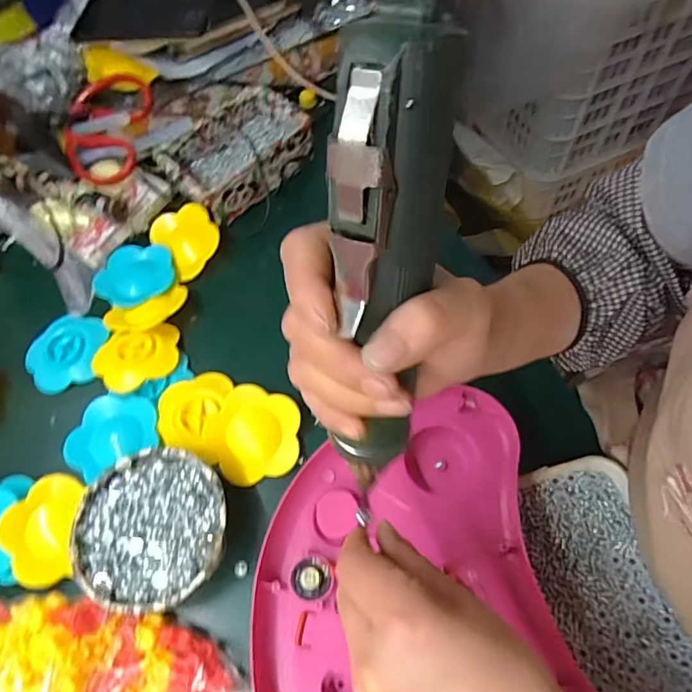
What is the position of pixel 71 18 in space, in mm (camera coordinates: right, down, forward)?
(-321, -383, 614)

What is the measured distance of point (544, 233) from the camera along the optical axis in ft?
1.17

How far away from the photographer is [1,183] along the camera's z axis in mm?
562

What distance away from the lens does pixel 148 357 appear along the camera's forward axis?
471mm

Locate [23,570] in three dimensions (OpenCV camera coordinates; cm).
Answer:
(-24.7, 17.3, 38.9)

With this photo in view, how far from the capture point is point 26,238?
0.53 m

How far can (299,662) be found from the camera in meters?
0.34

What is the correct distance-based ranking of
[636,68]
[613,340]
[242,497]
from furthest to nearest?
[636,68] > [242,497] > [613,340]

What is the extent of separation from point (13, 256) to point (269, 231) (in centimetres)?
29.0

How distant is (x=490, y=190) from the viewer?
1.08 m

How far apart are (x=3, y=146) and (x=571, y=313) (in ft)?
2.10

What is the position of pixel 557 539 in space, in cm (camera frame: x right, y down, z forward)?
(15.8, 14.4, 37.4)

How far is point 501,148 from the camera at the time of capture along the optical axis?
3.499 ft

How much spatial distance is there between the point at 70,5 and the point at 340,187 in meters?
0.64

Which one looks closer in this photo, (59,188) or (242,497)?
(242,497)

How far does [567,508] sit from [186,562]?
0.28 metres

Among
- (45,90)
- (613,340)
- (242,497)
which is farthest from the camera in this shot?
(45,90)

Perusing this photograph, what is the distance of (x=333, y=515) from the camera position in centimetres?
37.1

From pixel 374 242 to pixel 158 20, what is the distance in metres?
0.62

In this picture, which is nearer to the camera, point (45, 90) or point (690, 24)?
point (45, 90)

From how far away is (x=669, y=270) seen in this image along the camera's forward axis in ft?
1.07

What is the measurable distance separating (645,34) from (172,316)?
84.6 cm
